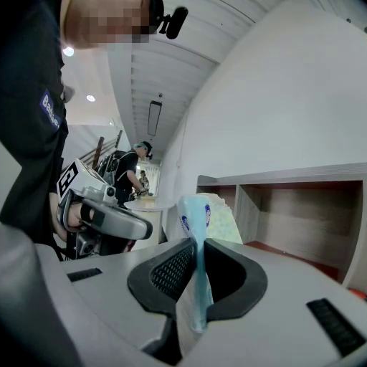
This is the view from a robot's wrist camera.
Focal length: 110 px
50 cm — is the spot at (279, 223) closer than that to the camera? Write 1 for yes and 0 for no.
1

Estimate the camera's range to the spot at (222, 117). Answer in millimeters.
690 mm

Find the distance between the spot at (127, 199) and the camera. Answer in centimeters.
132.5 cm

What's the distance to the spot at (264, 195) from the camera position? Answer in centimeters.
33.3 cm

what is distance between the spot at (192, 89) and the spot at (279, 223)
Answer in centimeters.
199.1 cm

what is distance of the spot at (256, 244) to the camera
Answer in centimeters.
29.1 cm

